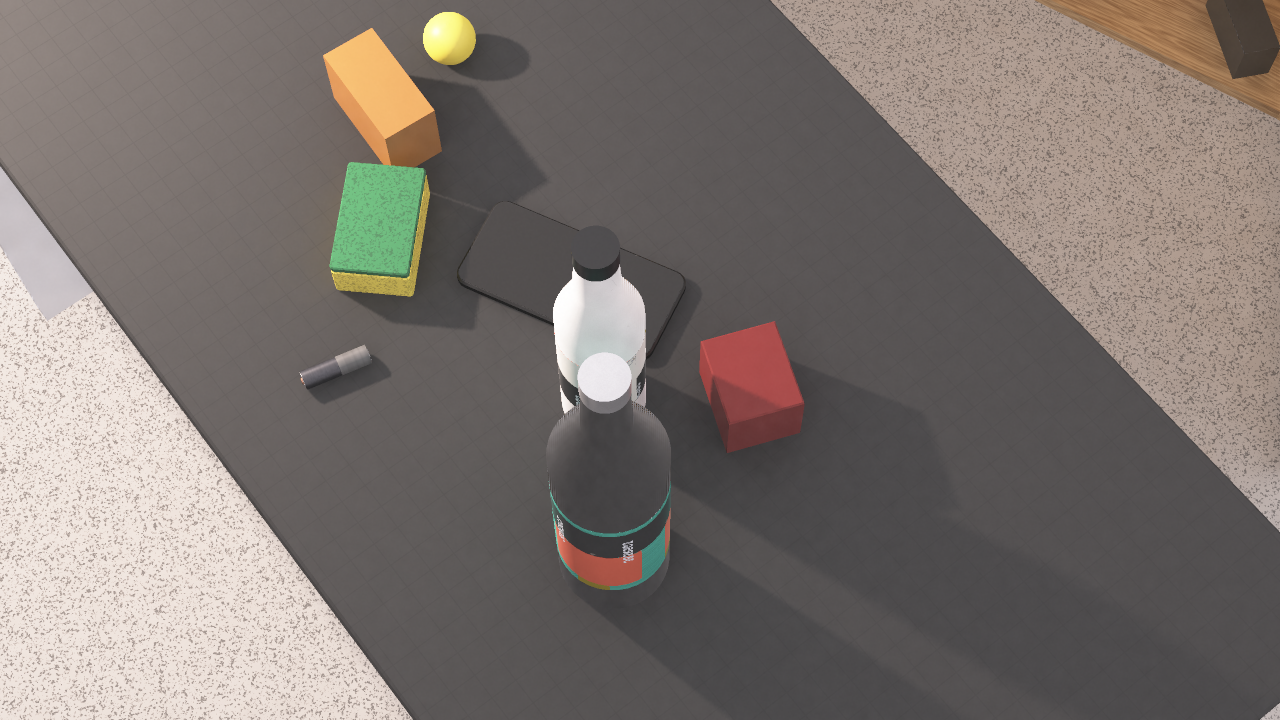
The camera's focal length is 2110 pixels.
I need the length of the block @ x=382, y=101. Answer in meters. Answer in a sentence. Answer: Taking its longest dimension, the block @ x=382, y=101 measures about 0.10 m.
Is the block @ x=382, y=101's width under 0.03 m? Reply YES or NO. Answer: NO.
